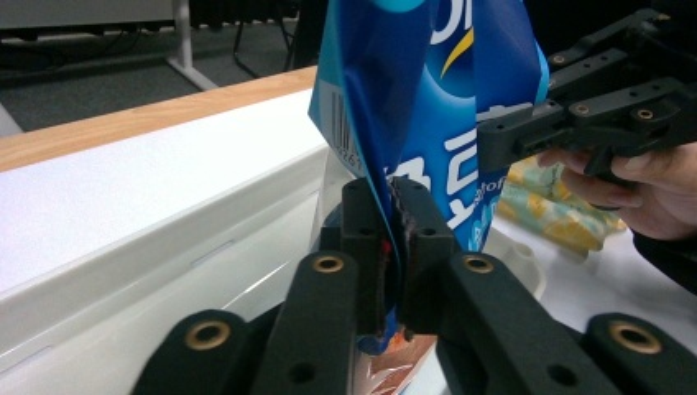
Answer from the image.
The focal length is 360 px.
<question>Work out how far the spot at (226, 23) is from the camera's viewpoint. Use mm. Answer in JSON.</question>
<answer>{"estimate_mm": 2253}</answer>
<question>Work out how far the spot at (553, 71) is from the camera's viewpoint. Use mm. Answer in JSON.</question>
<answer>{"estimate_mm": 173}</answer>
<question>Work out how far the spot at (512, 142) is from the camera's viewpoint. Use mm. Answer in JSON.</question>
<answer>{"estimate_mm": 153}</answer>
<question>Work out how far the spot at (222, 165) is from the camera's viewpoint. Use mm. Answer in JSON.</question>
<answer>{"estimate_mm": 332}</answer>
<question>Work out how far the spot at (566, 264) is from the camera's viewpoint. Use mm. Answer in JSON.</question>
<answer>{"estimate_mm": 332}</answer>
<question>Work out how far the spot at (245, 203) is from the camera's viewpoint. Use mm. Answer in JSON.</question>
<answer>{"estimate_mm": 268}</answer>
